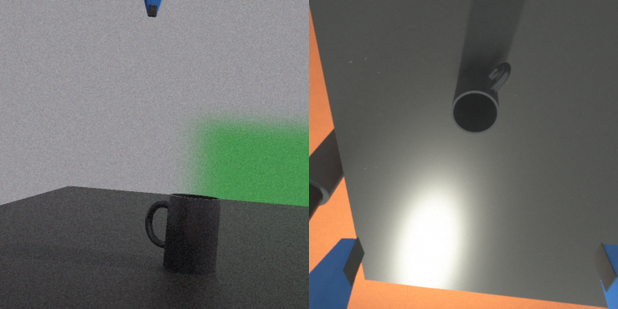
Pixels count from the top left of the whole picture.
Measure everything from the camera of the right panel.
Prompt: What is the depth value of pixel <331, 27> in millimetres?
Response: 377

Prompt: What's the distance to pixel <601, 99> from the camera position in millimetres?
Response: 414

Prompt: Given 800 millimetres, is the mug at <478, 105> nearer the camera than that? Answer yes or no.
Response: yes

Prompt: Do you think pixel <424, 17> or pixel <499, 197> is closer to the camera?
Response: pixel <424, 17>

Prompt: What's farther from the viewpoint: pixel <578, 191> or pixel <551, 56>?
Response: pixel <578, 191>

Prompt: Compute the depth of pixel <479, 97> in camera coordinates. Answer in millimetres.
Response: 423

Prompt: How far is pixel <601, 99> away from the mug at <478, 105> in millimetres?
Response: 200

